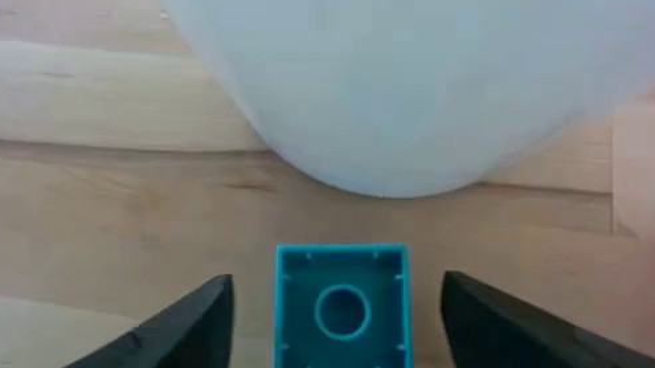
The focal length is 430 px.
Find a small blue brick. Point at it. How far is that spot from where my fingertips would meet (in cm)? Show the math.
Where the fingertips would meet: pixel (349, 298), depth ≈ 10.9 cm
Small blue brick: pixel (342, 281), depth ≈ 10.5 cm
Forward = object depth - fingertip depth = 10.5 - 10.9 = -0.4 cm
Right of the fingertips ≈ -0.2 cm
Down from the fingertips ≈ -0.5 cm
Total distance = √(forward² + right² + down²) = √((-0.4)² + (-0.2)² + (-0.5)²) = 0.7 cm
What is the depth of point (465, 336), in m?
0.094
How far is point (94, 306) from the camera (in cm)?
12.9
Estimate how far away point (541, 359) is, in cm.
6.9
